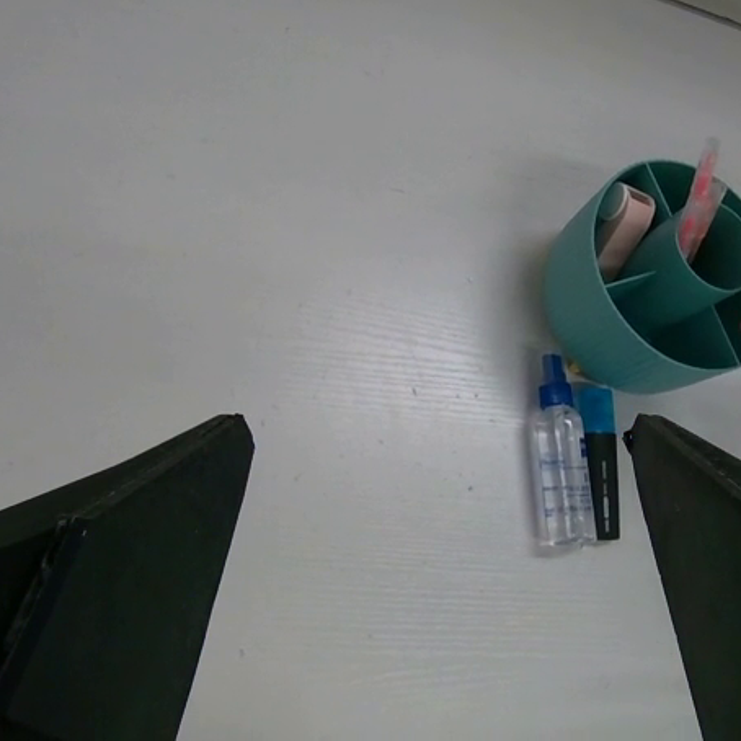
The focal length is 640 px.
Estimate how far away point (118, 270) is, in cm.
38.1
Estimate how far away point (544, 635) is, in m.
0.409
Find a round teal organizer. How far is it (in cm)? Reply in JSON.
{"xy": [625, 341], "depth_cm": 39.5}
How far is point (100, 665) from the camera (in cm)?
8.9
